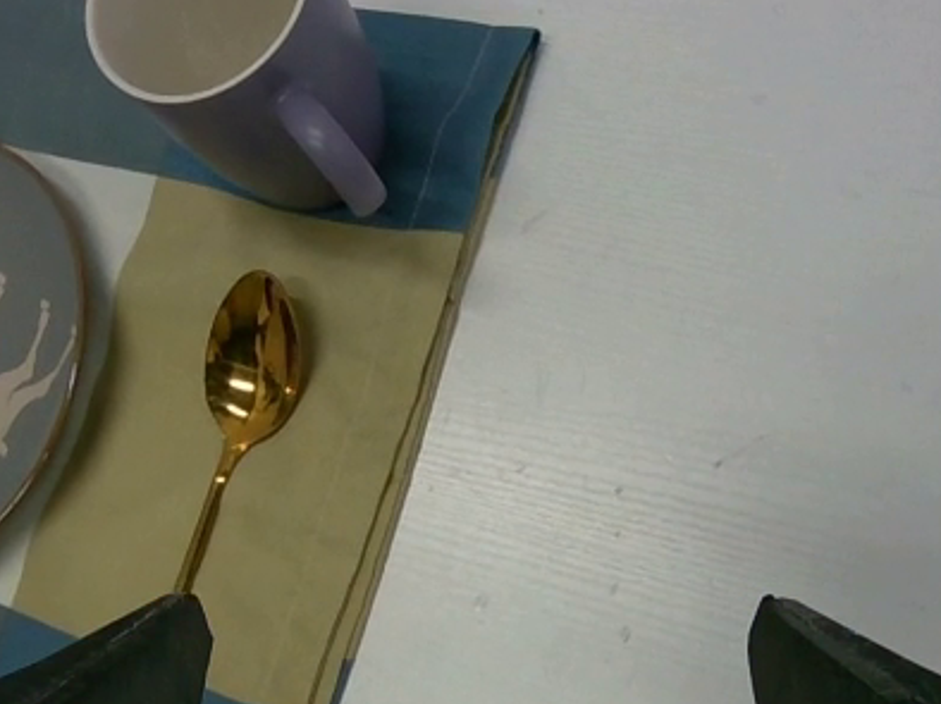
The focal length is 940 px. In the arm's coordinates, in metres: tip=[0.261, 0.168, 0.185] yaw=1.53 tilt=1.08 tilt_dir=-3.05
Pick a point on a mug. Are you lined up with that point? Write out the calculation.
Mug: at (230, 46)
Going straight down, the gripper lands at: (611, 653)
Offset right in the picture ≈ -0.129 m
Offset up in the picture ≈ 0.225 m
Picture right, in the arm's axes = (cos(yaw), sin(yaw)) = (cos(1.53), sin(1.53)) = (0.041, 0.999)
Picture up, in the arm's axes = (-sin(yaw), cos(yaw)) = (-0.999, 0.041)
Move = offset right * picture right + offset up * picture up = -0.129 * (0.041, 0.999) + 0.225 * (-0.999, 0.041) = (-0.230, -0.120) m
New position = tip + move = (0.261, 0.168) + (-0.230, -0.120) = (0.031, 0.048) m
Distance to move = sqrt((-0.230)^2 + (-0.120)^2) = 0.259 m
Lined up (within 0.02 m)? 0.259 >= 0.02, so no
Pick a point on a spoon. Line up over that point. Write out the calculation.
Spoon: at (230, 425)
Going straight down, the gripper lands at: (611, 653)
Offset right in the picture ≈ -0.144 m
Offset up in the picture ≈ 0.088 m
Picture right, in the arm's axes = (cos(yaw), sin(yaw)) = (cos(1.53), sin(1.53)) = (0.041, 0.999)
Picture up, in the arm's axes = (-sin(yaw), cos(yaw)) = (-0.999, 0.041)
Move = offset right * picture right + offset up * picture up = -0.144 * (0.041, 0.999) + 0.088 * (-0.999, 0.041) = (-0.094, -0.140) m
New position = tip + move = (0.261, 0.168) + (-0.094, -0.140) = (0.167, 0.028) m
Distance to move = sqrt((-0.094)^2 + (-0.140)^2) = 0.169 m
Lined up before moving (within 0.02 m)? 0.169 >= 0.02, so no
